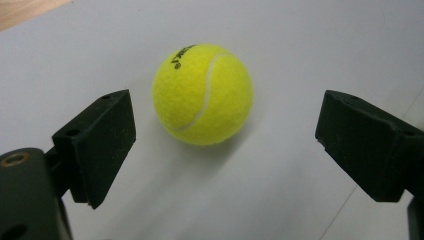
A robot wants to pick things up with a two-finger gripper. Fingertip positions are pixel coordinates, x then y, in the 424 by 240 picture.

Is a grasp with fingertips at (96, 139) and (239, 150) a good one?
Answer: No

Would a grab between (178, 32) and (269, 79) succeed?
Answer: No

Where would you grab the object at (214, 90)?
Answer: [[136, 93], [265, 109]]

